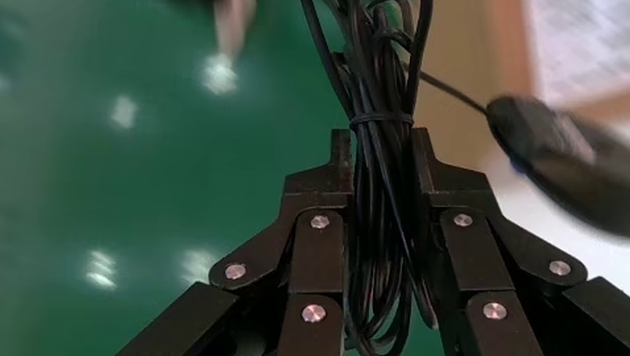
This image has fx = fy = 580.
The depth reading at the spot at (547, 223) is 18.0 inches.
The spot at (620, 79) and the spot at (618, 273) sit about 6.1 inches from each other.
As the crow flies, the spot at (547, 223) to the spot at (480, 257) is 15.1 inches.
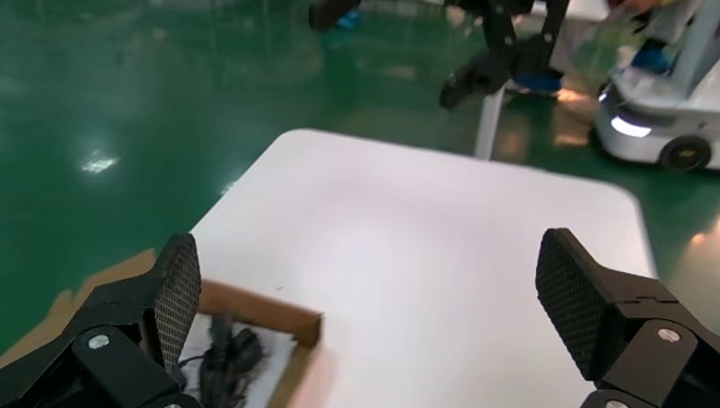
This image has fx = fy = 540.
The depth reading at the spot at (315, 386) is 20.7 inches.
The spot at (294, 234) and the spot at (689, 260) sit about 58.7 inches from each other.
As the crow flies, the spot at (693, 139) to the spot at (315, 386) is 77.8 inches.
